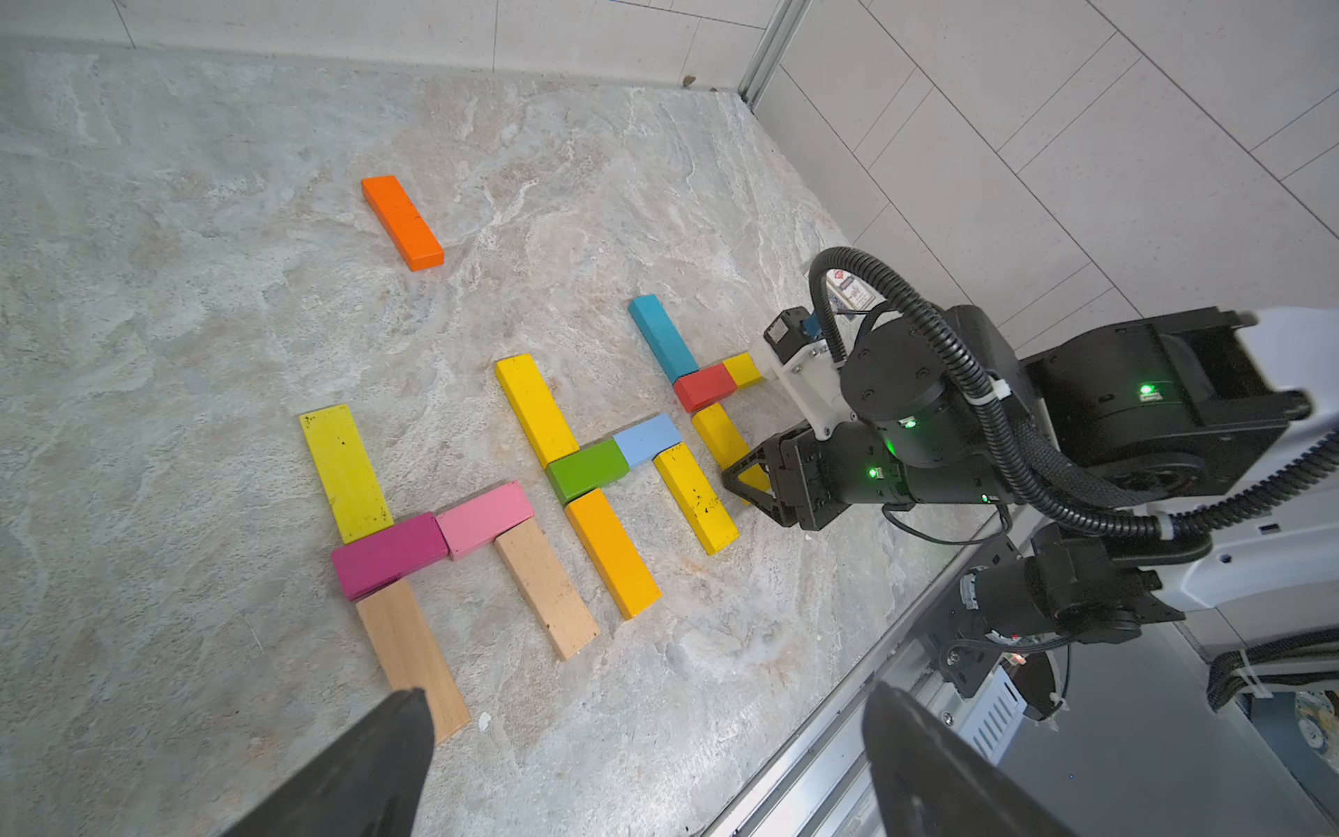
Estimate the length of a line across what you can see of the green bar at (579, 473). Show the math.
Physical span ~ 6.0 cm
Endpoints: (552, 486), (621, 454)
Apparent span = sqrt((621 - 552)**2 + (486 - 454)**2) = 76 px
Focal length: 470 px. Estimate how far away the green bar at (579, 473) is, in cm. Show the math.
Distance = focal length * physical span / apparent span = 470 * 6.0 / 76 = 37.1 cm
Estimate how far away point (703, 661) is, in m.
0.343
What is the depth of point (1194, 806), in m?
0.447
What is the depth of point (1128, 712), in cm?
46.7
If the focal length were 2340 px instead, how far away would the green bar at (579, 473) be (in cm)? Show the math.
Distance = focal length * physical span / apparent span = 2340 * 6.0 / 76 = 184.7 cm
